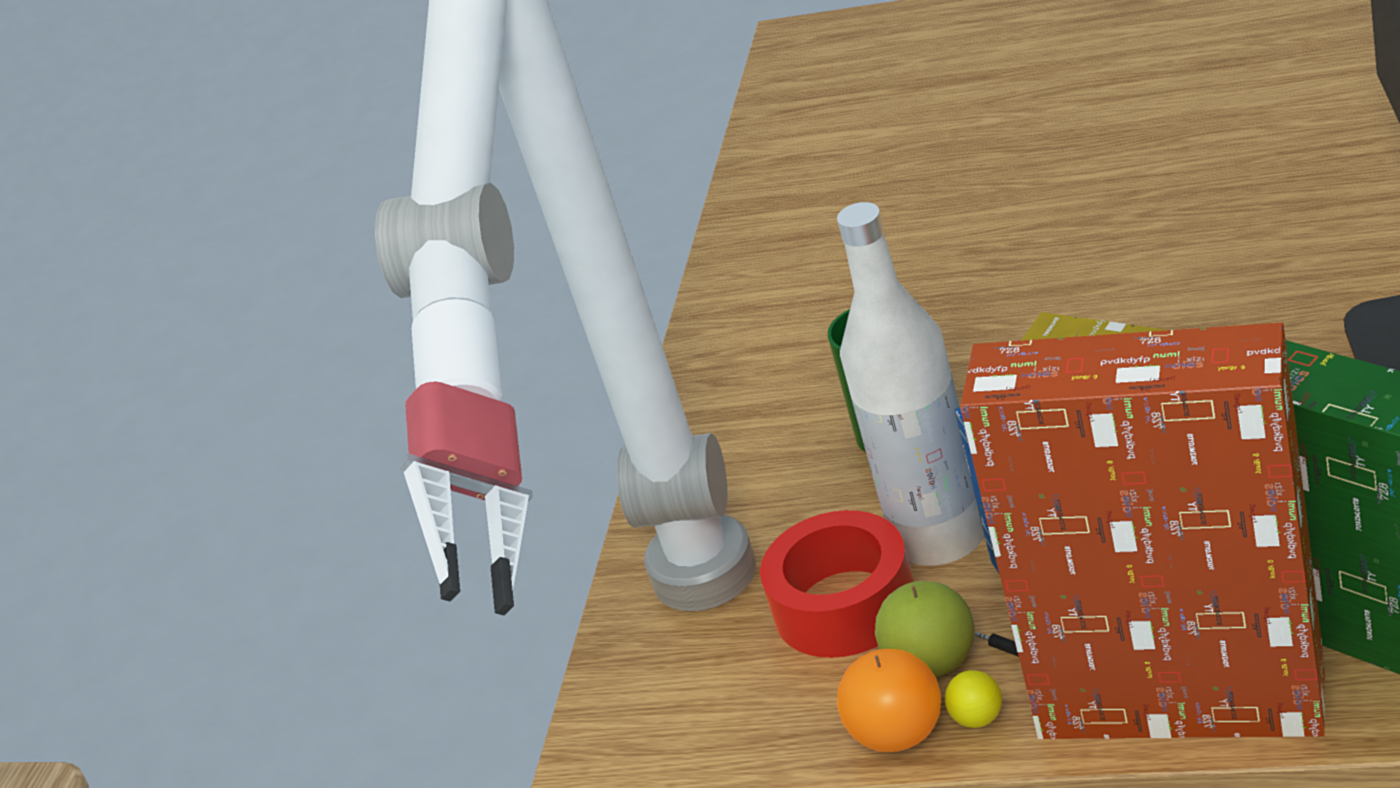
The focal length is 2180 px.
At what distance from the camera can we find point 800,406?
187.5cm

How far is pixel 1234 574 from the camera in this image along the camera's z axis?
137.0 centimetres

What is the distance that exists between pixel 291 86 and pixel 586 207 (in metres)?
3.461

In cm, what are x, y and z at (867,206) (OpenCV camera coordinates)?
(11.8, -13.2, 153.2)

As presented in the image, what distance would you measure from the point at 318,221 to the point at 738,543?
2.747 metres

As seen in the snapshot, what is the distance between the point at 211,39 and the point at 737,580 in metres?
3.762

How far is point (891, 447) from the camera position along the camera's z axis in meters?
1.607

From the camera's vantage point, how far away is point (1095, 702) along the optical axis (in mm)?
1469

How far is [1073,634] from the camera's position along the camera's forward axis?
1434 mm

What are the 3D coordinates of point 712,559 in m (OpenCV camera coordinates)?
(0.010, 0.128, 1.690)

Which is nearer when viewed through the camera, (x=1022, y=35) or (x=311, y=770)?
(x=1022, y=35)

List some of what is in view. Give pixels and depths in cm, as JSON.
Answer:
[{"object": "box", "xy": [1151, 531], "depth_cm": 136.2}]

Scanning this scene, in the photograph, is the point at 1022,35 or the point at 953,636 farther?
the point at 1022,35

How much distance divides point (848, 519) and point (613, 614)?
0.206 meters

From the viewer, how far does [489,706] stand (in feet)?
10.005

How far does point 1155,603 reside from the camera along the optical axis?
4.593 ft

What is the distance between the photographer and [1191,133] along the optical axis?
6.746ft

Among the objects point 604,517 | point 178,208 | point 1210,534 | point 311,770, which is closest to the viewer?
point 1210,534
